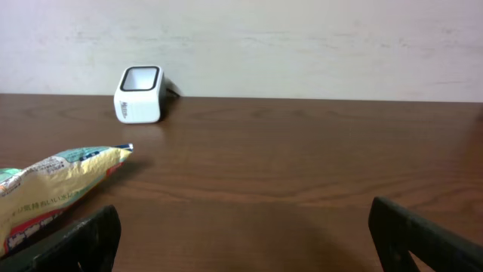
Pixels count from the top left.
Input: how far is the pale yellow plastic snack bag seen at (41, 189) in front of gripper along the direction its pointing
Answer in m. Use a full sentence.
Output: Only counting the approach direction, the pale yellow plastic snack bag seen at (41, 189) is forward of the fingertip plane by 0.129 metres.
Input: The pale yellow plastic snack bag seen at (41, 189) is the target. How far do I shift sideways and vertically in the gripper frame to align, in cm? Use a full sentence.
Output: To center the pale yellow plastic snack bag seen at (41, 189) on the tool axis, the gripper moves 20.4 centimetres to the left and 8.2 centimetres down.
